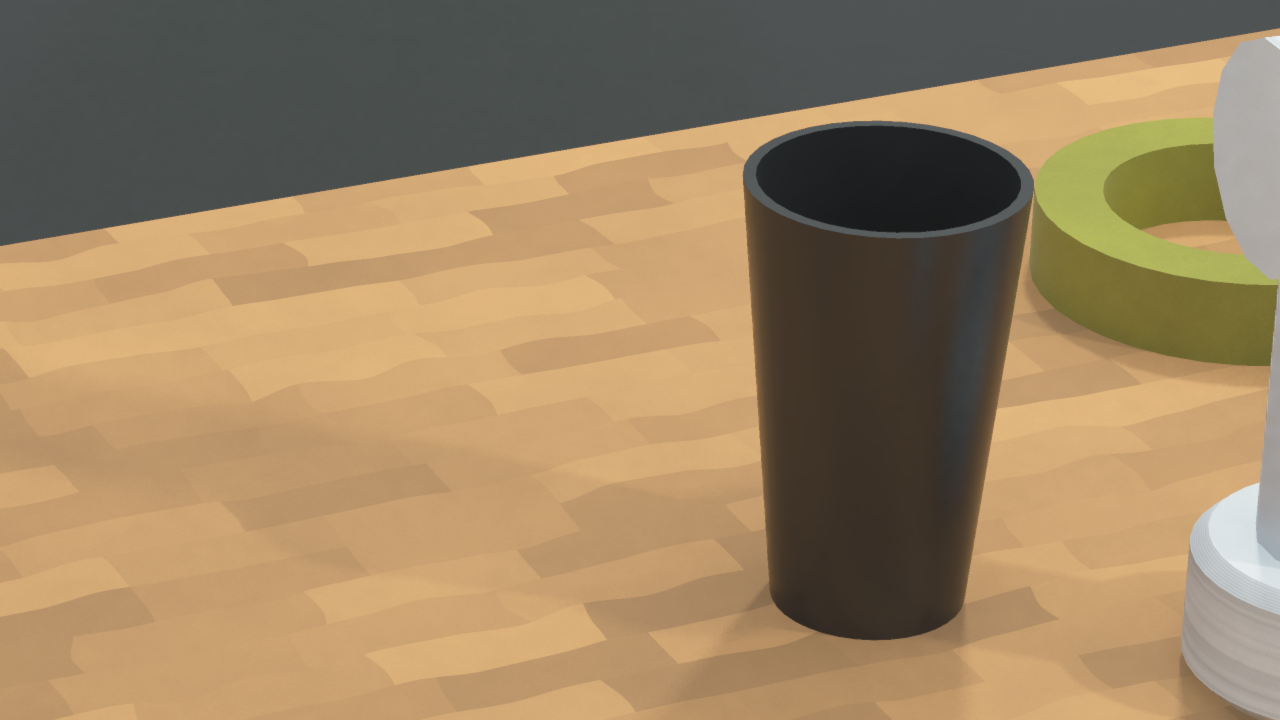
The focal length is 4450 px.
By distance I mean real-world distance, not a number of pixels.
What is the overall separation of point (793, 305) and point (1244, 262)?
0.719ft

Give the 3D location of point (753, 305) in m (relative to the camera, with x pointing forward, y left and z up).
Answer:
(1.037, -0.026, 0.013)

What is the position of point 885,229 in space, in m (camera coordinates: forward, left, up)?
(1.065, -0.059, 0.031)

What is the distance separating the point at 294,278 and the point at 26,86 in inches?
80.08

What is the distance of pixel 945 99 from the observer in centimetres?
135.5

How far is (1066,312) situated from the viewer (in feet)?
4.00

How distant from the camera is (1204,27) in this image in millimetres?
3381

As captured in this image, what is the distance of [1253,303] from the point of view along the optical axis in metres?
1.19

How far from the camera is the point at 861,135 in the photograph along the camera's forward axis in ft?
3.47

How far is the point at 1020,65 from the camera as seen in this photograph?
330.5cm

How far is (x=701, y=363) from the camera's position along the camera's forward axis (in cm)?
118.8

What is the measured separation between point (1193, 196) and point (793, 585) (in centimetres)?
26.8

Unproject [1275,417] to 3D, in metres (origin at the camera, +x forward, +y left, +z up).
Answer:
(1.013, -0.145, -0.013)

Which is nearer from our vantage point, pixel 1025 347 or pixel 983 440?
pixel 983 440

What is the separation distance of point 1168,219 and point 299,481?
0.956 feet

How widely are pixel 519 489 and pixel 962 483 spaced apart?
13.1cm

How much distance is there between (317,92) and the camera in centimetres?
322.8

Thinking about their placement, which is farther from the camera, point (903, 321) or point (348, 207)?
point (348, 207)

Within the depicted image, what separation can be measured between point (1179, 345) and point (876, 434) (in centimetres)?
19.3

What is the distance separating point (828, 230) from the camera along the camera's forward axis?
39.43 inches

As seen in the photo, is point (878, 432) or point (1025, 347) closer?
point (878, 432)
